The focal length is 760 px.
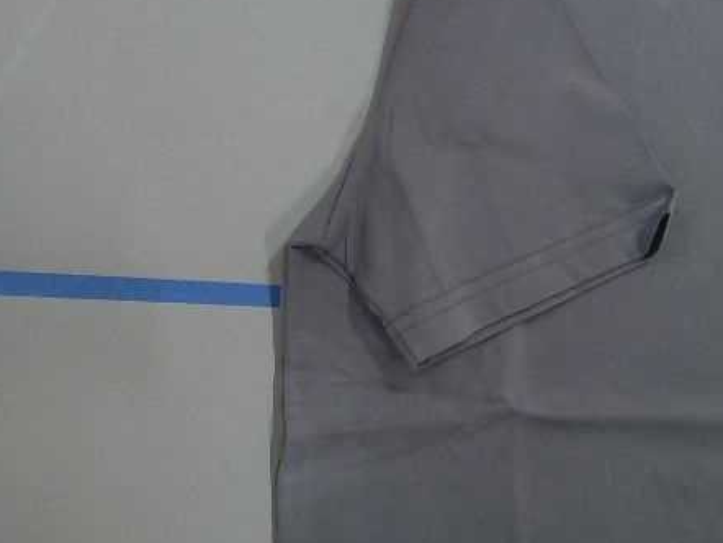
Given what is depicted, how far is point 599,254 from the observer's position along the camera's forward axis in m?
0.375

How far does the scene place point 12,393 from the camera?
0.978 ft

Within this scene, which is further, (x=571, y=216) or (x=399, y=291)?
(x=571, y=216)

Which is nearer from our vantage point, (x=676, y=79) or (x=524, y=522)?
(x=524, y=522)

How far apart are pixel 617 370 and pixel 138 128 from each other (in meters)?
0.248

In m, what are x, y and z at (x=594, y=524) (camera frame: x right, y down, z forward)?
(0.104, 0.113, 0.342)

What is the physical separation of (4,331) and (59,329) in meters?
0.021

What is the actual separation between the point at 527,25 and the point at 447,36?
47 millimetres

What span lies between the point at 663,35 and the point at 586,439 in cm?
22.7

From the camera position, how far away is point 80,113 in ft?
1.086

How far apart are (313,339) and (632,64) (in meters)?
0.232

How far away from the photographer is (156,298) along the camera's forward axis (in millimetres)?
320

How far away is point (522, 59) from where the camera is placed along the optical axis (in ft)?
1.285

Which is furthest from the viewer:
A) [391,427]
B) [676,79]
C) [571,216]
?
[676,79]

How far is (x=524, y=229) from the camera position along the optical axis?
1.207 ft

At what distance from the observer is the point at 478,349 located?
0.348 meters

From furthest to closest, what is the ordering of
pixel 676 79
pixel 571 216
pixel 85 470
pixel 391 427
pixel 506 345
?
pixel 676 79, pixel 571 216, pixel 506 345, pixel 391 427, pixel 85 470

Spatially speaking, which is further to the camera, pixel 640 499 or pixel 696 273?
pixel 696 273

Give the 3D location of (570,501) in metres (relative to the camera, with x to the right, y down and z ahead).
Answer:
(0.093, 0.103, 0.342)

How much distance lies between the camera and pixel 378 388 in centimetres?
33.2

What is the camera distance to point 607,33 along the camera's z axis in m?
0.410

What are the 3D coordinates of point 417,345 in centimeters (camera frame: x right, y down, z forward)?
(2.5, 3.3, 33.8)

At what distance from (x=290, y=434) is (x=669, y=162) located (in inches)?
9.54
